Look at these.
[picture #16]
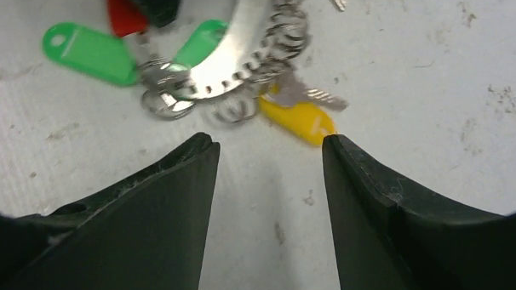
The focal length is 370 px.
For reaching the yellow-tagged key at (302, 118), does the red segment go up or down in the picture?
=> down
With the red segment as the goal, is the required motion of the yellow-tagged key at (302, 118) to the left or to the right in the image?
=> left
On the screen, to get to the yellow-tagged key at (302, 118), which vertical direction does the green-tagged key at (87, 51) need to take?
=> down
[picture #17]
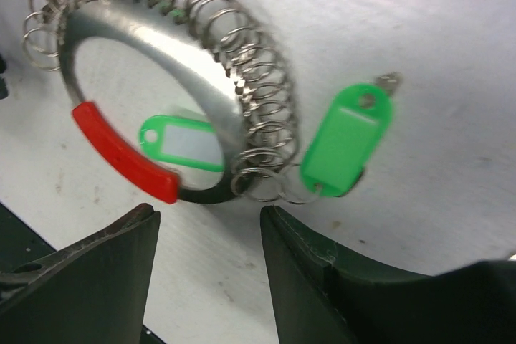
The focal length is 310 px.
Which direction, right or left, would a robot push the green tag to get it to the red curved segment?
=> left
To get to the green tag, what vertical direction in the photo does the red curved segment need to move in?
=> up
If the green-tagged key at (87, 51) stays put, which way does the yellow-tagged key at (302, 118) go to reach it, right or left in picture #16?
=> left
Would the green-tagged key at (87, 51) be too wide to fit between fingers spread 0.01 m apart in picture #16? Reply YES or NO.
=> YES
